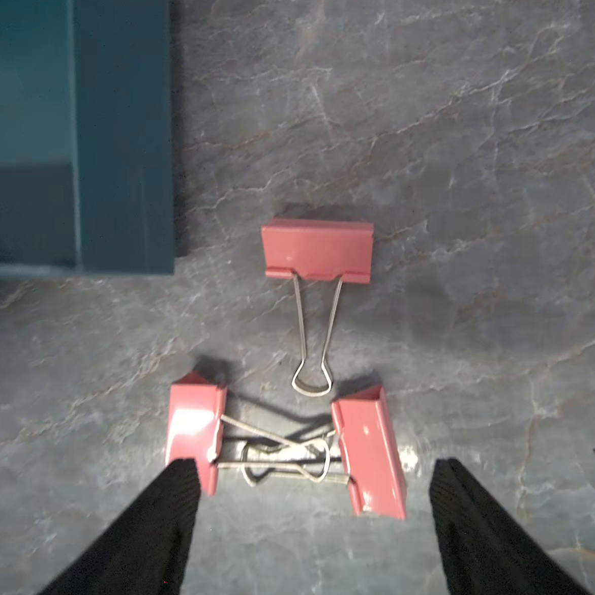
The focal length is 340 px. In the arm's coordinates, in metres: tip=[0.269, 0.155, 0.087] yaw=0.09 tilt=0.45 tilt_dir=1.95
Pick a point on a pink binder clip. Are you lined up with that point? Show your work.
Pink binder clip: pixel (310, 249)
Going straight down, the gripper lands at: (334, 393)
Offset right in the image ≈ -0.011 m
Offset up in the image ≈ 0.065 m
Image right, in the arm's axes = (cos(yaw), sin(yaw)) = (cos(0.09), sin(0.09)) = (0.996, 0.090)
Image up, in the arm's axes = (-sin(yaw), cos(yaw)) = (-0.090, 0.996)
Move = offset right × image right + offset up × image up = -0.011 × (0.996, 0.090) + 0.065 × (-0.090, 0.996) = (-0.017, 0.064) m
Goal = tip + move = (0.269, 0.155) + (-0.017, 0.064) = (0.252, 0.219) m
Distance to move = √((-0.017)² + 0.064²) = 0.066 m
Lined up (within 0.02 m)? 0.066 ≥ 0.02, so no
